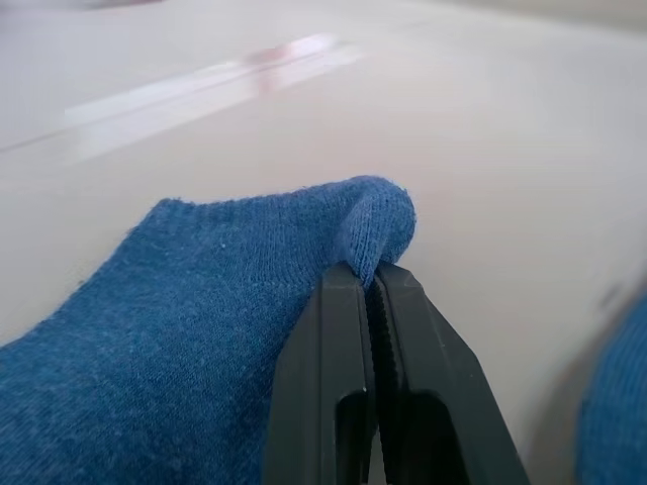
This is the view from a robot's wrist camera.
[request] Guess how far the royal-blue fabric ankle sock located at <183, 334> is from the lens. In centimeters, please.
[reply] 9.0 centimeters
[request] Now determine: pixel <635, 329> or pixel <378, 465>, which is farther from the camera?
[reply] pixel <635, 329>
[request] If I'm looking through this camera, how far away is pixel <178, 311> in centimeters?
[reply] 9.6 centimeters
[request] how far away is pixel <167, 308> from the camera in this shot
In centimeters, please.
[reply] 9.7 centimeters
